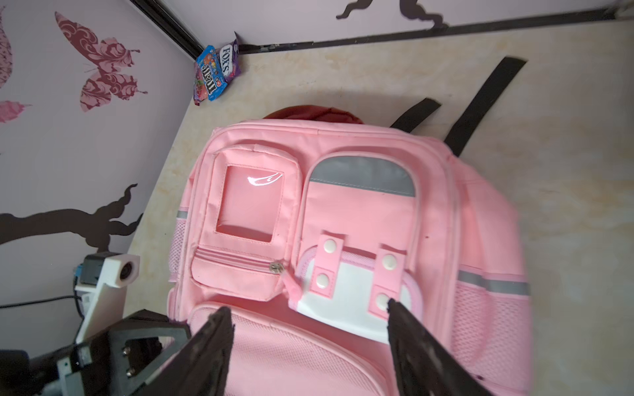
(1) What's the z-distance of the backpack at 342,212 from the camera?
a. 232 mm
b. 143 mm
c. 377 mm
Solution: a. 232 mm
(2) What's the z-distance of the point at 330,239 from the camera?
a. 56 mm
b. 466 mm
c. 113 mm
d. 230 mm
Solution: d. 230 mm
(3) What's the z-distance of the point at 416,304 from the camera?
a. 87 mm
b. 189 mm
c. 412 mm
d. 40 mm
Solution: b. 189 mm
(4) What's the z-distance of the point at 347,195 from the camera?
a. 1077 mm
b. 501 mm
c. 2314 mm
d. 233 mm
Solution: d. 233 mm
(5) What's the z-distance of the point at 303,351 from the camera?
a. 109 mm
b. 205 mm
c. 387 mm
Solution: b. 205 mm
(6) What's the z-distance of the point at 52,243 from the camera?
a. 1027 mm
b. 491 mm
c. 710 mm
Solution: b. 491 mm
